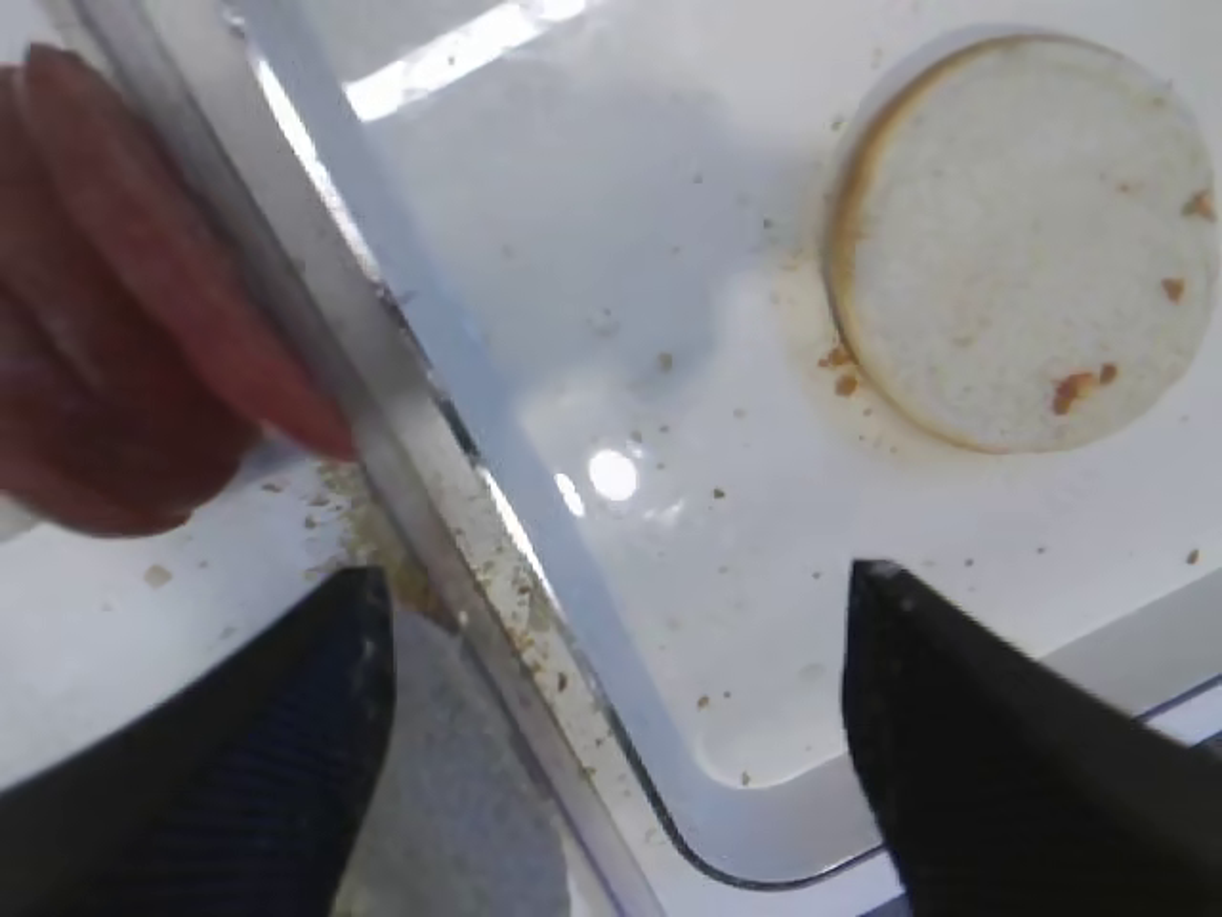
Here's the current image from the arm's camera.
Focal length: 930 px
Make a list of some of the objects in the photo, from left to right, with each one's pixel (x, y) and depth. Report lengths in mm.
1. red sausage: [109, 174], 135 mm
2. red sausage: [119, 354], 155 mm
3. white plastic tray: [596, 224], 204 mm
4. round flatbread: [1022, 253], 217 mm

